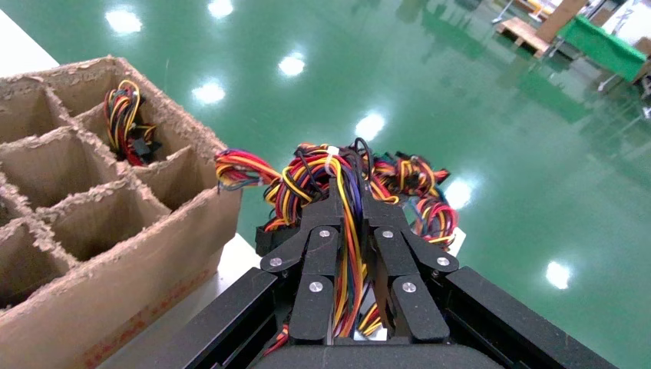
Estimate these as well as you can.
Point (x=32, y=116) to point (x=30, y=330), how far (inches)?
11.1 in.
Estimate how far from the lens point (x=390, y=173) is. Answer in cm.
37.1 cm.
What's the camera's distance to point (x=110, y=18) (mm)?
2035 mm.
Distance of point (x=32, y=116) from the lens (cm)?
41.4 cm.
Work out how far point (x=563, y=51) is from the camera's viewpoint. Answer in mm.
4550 mm.
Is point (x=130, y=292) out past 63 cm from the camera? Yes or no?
No.
